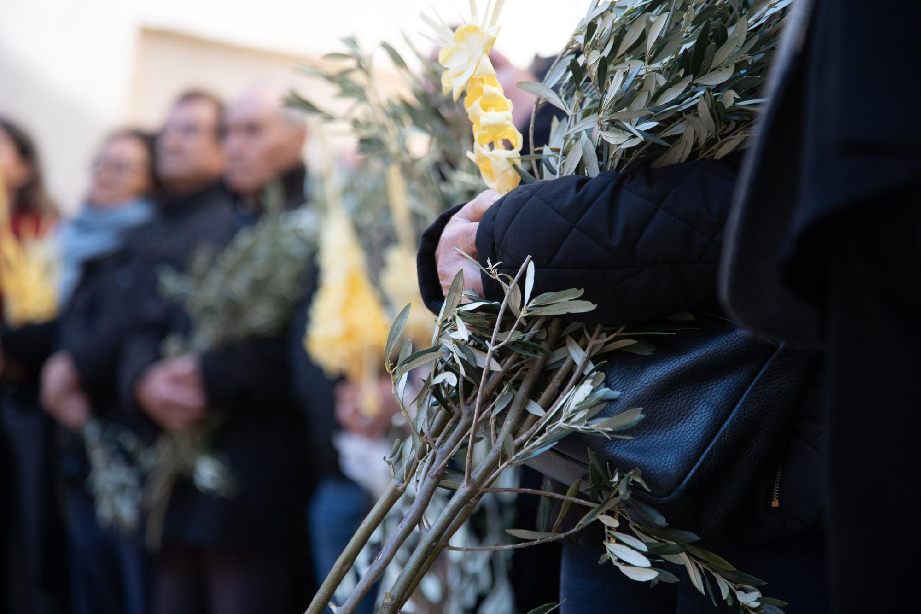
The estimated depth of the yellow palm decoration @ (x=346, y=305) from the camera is 81 in.
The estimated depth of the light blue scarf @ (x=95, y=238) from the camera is 124 in.
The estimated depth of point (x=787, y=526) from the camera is 49 in.
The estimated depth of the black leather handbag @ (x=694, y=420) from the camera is 48 in.
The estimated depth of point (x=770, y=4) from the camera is 49 in.
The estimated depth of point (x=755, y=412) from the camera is 48 in.
